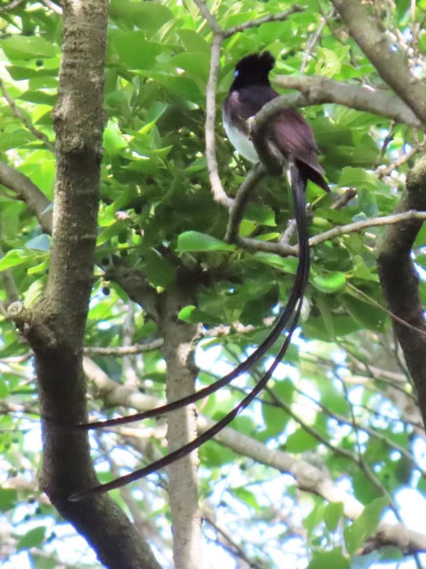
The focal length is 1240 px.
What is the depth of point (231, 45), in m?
0.81
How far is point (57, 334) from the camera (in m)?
0.69
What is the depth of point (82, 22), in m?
0.69
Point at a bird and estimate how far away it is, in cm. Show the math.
Pixel: (300, 171)
Opposite edges: (180, 457), (273, 58)
Size in pixels = sqrt((273 - 180)^2 + (457 - 58)^2) = 410 px
Real size ≈ 26.0 cm
Distance from the camera = focal length * real size / size in pixels = 1240 * 26.0 / 410 = 78.6 cm
